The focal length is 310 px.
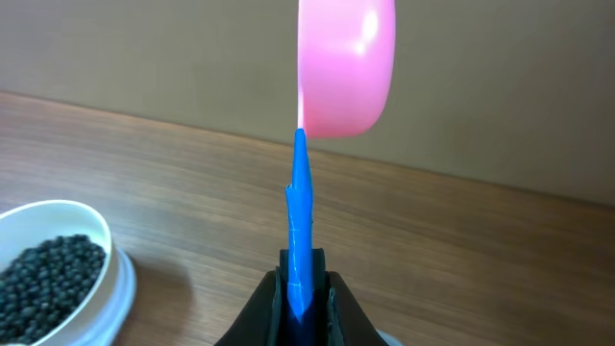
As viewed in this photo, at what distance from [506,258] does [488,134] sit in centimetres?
18.1

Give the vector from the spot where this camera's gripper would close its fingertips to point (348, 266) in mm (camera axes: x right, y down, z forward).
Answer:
(61, 95, 335)

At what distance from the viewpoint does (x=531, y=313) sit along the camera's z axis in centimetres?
39.7

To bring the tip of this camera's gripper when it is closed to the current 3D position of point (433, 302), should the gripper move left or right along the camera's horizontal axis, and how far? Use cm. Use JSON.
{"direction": "right", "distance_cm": 16.9}

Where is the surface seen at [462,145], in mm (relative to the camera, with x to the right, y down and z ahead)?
(246, -42, 481)

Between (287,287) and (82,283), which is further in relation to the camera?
(82,283)

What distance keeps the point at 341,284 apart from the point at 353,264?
367 mm

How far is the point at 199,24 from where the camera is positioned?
0.422m

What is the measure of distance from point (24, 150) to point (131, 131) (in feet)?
0.580

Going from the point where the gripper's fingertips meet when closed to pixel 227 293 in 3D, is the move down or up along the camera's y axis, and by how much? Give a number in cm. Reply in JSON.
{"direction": "down", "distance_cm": 12.2}

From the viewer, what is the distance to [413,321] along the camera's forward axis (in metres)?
0.388

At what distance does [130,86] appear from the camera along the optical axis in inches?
21.48

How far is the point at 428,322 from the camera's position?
388 millimetres

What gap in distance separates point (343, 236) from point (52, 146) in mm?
532

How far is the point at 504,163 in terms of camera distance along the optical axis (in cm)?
49.1

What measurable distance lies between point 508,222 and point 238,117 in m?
0.469

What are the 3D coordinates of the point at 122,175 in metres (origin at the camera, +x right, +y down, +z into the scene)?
(-0.301, 0.005, 0.513)

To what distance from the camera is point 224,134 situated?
578mm

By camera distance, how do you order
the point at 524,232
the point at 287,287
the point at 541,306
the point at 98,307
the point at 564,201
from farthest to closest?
the point at 564,201
the point at 524,232
the point at 541,306
the point at 98,307
the point at 287,287

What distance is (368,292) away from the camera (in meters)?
0.408

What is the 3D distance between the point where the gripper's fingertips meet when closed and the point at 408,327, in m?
0.354

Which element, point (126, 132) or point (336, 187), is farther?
point (126, 132)

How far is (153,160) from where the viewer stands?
21.08 inches

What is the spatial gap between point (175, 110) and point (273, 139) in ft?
0.611

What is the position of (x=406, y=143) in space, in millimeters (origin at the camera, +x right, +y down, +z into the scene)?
(166, -47, 505)

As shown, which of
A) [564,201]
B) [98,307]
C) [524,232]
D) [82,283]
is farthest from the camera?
[564,201]

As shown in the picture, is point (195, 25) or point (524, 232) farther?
point (524, 232)
